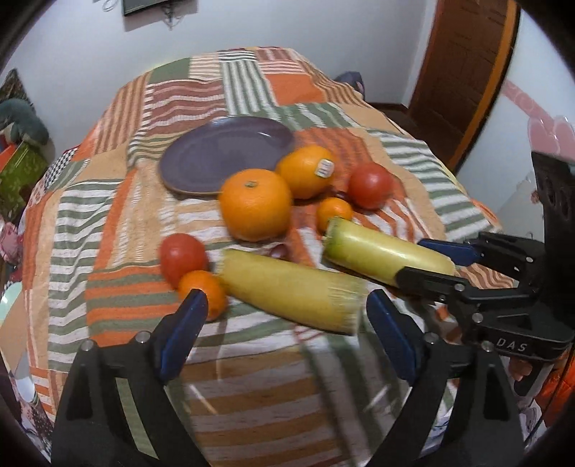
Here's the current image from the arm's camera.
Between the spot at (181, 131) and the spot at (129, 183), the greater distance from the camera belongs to the spot at (181, 131).
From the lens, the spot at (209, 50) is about 35 inches away.
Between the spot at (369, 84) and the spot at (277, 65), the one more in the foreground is the spot at (277, 65).
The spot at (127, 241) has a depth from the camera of 8 inches.
